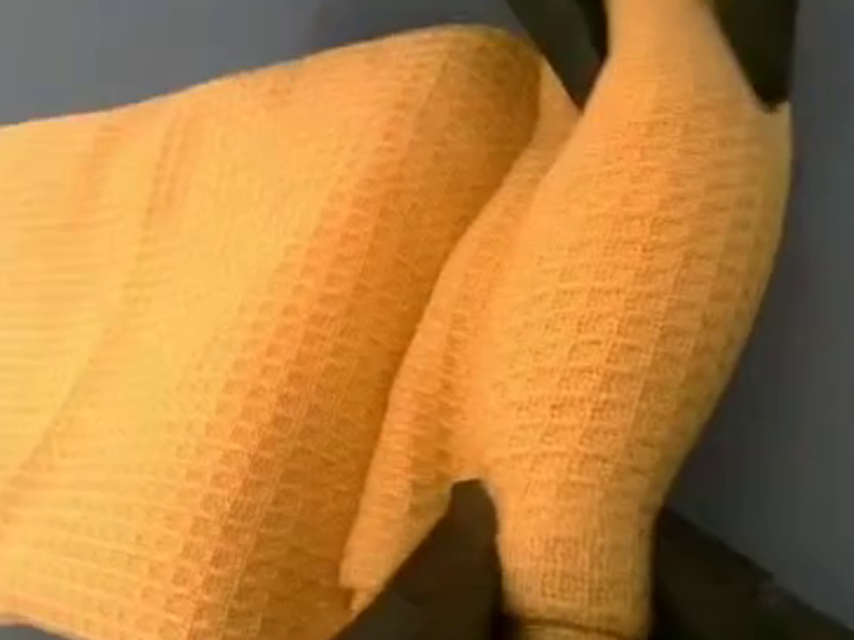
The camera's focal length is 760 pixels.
In the end effector's own frame, reaching the cloth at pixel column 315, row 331 takes a move of 0.034 m left, 0.026 m up and 0.014 m forward.
